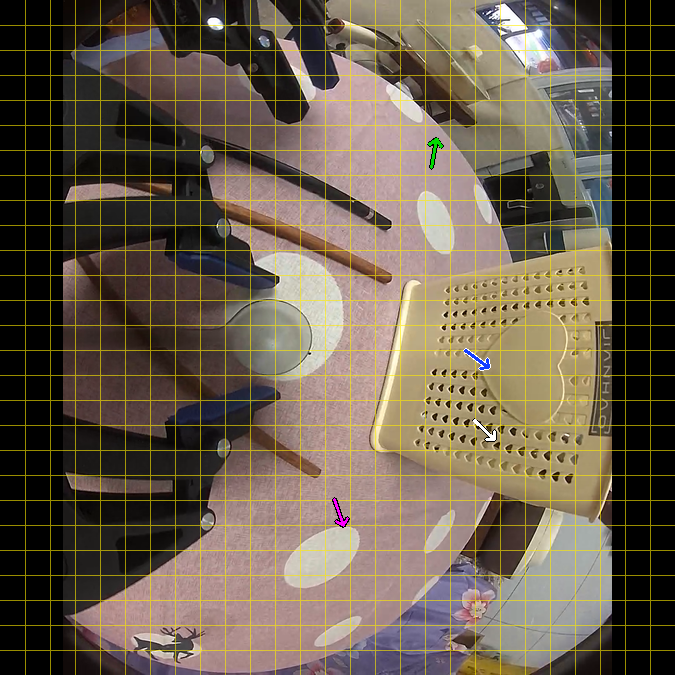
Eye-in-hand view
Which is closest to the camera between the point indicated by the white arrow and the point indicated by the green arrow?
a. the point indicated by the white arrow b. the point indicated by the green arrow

a.

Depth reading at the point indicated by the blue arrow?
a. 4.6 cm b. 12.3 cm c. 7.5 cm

b.

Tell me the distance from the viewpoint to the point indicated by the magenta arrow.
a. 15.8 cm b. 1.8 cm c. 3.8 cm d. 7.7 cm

a.

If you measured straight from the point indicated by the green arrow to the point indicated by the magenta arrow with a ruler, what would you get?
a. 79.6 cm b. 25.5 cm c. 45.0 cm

c.

